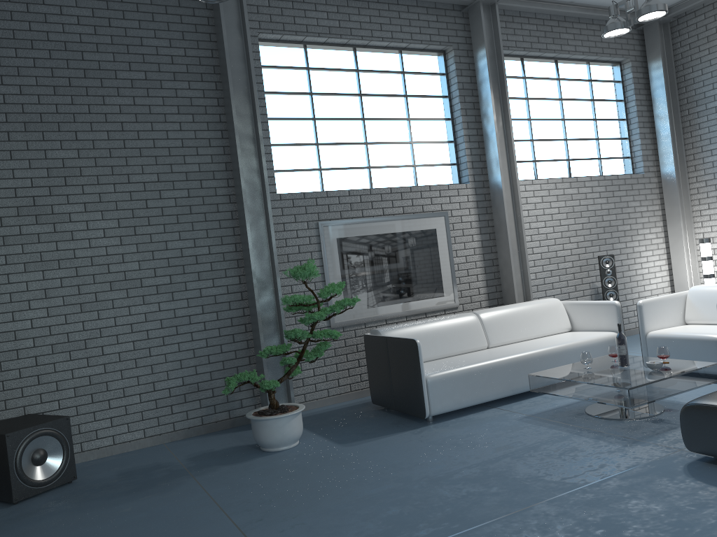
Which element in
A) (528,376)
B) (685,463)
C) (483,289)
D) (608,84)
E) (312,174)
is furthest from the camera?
(608,84)

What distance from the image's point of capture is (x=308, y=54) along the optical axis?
6116mm

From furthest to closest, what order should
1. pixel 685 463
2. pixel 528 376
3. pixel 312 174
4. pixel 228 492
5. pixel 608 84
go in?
1. pixel 608 84
2. pixel 312 174
3. pixel 528 376
4. pixel 228 492
5. pixel 685 463

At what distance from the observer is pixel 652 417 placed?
4199 millimetres

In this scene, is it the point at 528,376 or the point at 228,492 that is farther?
the point at 528,376

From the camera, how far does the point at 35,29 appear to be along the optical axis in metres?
4.84

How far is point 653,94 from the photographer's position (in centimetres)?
793

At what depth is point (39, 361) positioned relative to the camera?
474 cm

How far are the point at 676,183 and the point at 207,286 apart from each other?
19.5 ft

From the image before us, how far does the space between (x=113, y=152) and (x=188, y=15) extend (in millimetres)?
1399

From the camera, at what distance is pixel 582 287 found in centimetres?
737

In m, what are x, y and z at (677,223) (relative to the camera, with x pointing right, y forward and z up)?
(4.03, 7.84, 0.57)

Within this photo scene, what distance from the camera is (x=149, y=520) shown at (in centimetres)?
343

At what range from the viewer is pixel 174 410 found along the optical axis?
5170 millimetres

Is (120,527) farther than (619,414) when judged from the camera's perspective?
No

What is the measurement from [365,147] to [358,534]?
13.9ft

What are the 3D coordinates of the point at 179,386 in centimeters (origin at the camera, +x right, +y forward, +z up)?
(-150, 520, -99)

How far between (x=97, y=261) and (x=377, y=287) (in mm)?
2541

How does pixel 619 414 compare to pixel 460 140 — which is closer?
pixel 619 414

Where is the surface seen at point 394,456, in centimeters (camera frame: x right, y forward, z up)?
(23, 403, -122)

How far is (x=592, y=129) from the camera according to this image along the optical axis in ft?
25.8

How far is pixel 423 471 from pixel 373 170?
11.5 ft
